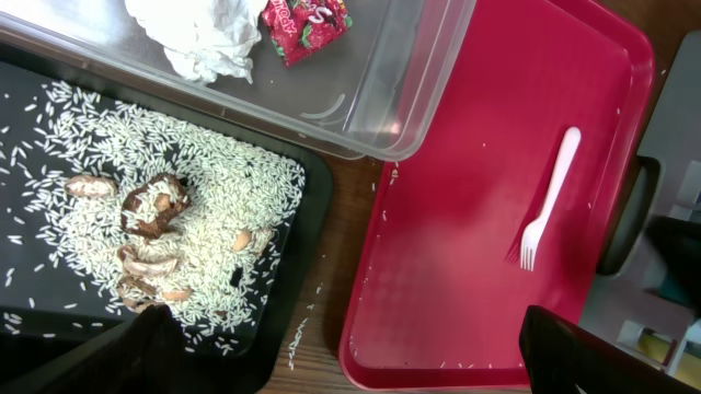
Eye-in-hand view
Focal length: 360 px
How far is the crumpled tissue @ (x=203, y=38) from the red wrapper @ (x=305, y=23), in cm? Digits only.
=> 6.8
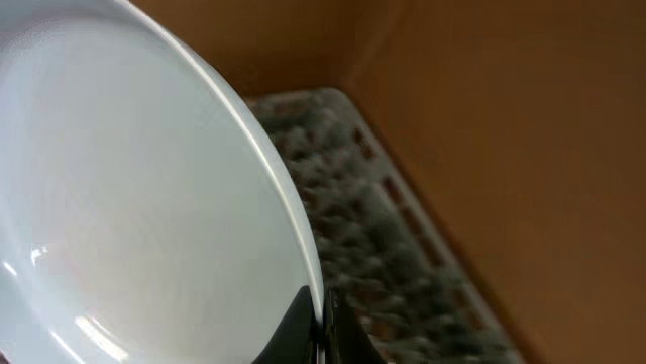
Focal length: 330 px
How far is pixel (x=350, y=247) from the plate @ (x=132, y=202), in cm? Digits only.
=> 40.5
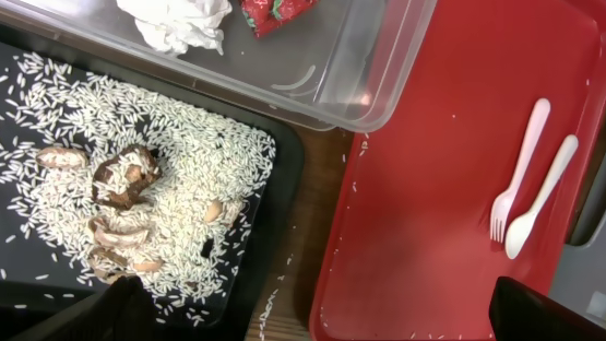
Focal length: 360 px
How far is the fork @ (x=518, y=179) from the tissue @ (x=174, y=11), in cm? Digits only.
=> 35.3
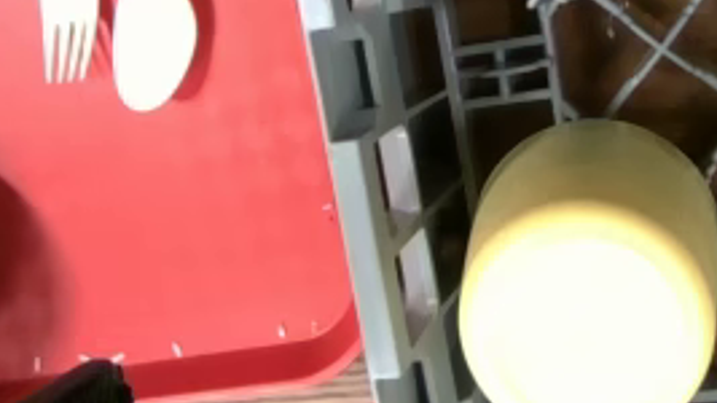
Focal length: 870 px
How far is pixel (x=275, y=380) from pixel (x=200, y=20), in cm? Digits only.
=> 14.2
